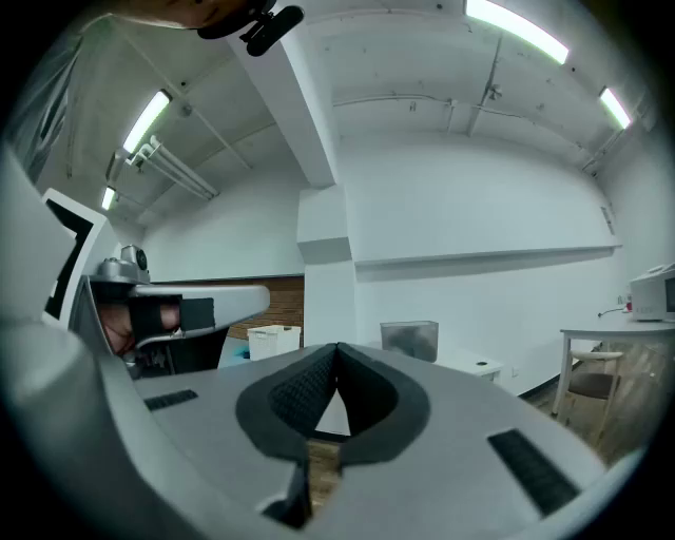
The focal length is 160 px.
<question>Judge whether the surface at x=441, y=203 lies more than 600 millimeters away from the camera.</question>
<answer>yep</answer>
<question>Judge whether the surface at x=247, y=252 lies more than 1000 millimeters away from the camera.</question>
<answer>yep</answer>
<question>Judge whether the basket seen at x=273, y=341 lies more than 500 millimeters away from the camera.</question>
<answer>yep</answer>
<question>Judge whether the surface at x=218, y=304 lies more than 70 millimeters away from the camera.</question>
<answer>yep</answer>
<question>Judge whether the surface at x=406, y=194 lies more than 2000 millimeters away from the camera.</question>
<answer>nope</answer>
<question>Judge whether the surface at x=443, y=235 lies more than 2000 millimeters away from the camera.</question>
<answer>nope</answer>
